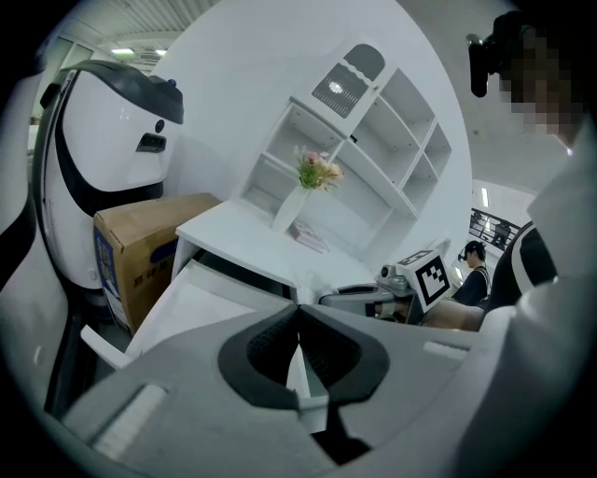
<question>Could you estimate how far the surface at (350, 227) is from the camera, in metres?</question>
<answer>1.030 metres</answer>
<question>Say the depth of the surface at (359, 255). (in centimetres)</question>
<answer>112.1 centimetres</answer>
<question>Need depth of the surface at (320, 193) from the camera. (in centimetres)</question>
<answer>89.9 centimetres</answer>
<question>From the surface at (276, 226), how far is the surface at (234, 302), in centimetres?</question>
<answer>33.4 centimetres</answer>
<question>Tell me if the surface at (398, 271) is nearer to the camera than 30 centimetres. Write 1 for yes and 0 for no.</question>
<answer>1</answer>
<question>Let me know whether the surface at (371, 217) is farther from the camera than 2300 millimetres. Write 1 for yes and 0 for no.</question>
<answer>0</answer>
